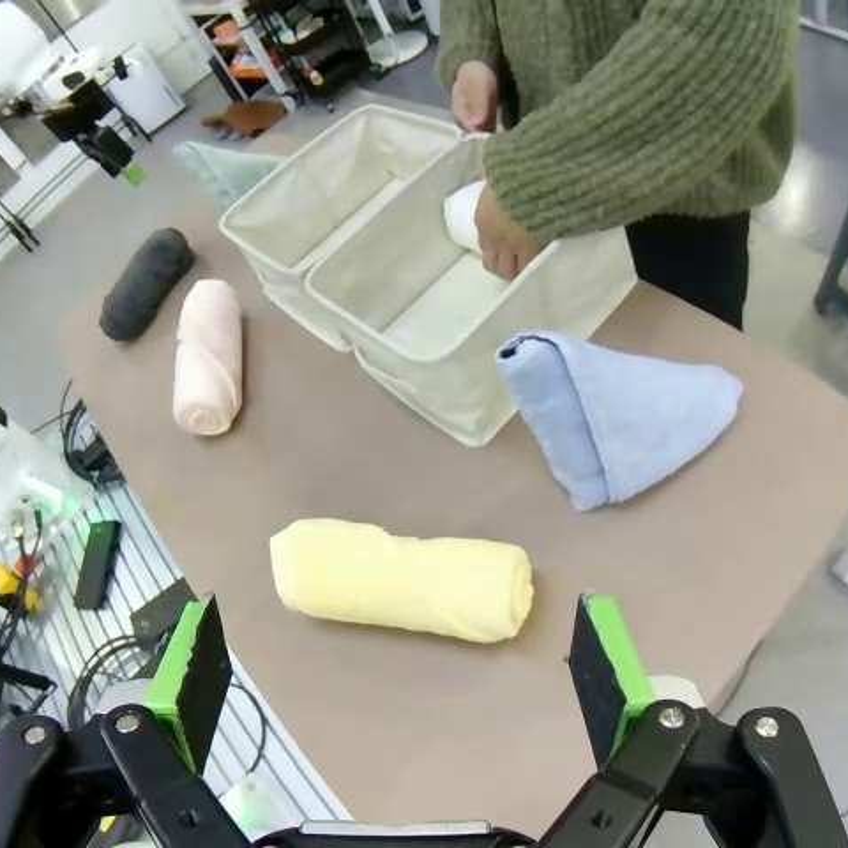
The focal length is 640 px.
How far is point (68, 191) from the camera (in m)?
3.88
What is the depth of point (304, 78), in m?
2.90
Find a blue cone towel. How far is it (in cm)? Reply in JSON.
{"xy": [617, 419], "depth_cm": 48.1}
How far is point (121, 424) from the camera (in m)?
0.88
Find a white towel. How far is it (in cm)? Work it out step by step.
Pixel: (209, 357)
Edge pixels: (177, 357), (241, 357)
Size in pixels = 241 - 177 = 64 px
Actual size ≈ 8.2 cm
Depth = focal length × actual size / size in pixels = 640 × 8.2 / 64 = 82.0 cm
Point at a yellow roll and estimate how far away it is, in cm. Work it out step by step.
Pixel: (338, 569)
Edge pixels: (393, 626), (406, 537)
Size in pixels = √((406 - 393)² + (626 - 537)²) = 90 px
Actual size ≈ 7.7 cm
Depth = focal length × actual size / size in pixels = 640 × 7.7 / 90 = 54.8 cm
